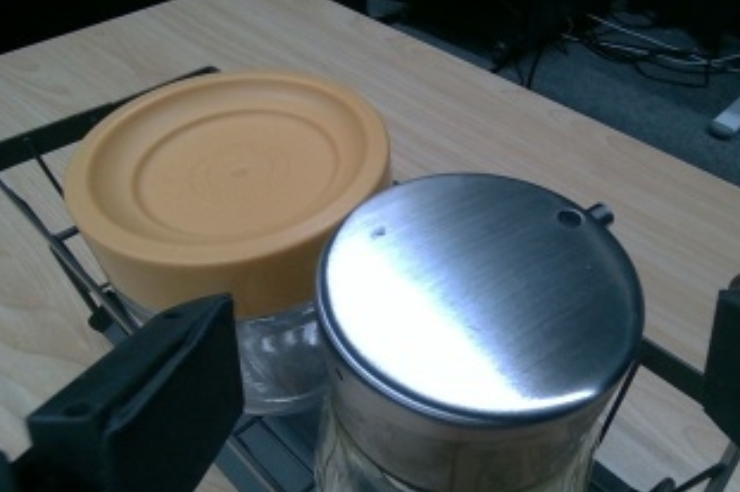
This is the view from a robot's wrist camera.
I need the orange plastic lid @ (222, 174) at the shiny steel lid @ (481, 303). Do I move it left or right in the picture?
Right
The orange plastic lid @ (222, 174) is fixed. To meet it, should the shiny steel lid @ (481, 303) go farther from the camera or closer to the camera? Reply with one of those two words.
Farther
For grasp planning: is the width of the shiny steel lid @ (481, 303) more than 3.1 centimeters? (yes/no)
Yes
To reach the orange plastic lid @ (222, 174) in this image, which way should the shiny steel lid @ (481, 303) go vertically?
Up
